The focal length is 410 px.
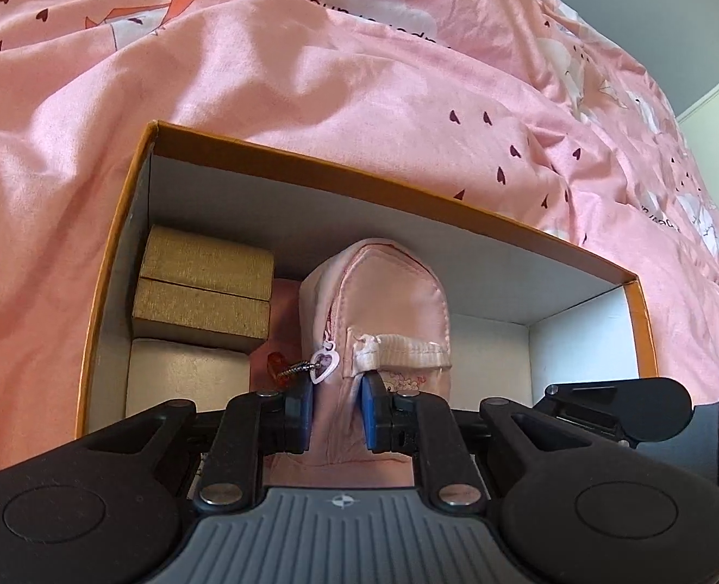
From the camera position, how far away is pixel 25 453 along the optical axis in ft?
0.409

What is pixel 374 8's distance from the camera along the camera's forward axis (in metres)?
0.379

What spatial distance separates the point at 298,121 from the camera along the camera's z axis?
0.807 feet

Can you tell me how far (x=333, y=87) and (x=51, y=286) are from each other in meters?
0.230

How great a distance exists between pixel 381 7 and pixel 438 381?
1.363ft

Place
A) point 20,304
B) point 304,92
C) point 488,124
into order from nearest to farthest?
point 20,304, point 304,92, point 488,124

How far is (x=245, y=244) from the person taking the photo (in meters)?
0.182

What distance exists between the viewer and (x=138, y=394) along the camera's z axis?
0.162 meters

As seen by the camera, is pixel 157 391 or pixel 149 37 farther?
pixel 149 37

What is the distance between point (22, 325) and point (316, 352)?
143mm

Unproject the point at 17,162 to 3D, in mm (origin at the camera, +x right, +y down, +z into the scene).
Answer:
(-168, -63, 139)

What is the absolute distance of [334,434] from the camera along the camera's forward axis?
13.8 centimetres

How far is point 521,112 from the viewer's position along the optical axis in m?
0.388

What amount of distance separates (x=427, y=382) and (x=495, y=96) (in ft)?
1.157

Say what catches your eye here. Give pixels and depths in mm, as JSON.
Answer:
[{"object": "heart zip charm", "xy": [325, 362], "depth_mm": 142}, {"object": "orange box", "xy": [341, 172], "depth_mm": 142}, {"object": "pink backpack-shaped pouch", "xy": [384, 308], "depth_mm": 167}, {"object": "white case", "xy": [188, 384], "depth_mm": 171}]

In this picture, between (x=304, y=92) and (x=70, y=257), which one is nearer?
(x=70, y=257)

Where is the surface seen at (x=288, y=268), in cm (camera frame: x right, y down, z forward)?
(-3.7, -1.2, 20.7)

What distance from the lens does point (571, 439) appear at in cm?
7.3
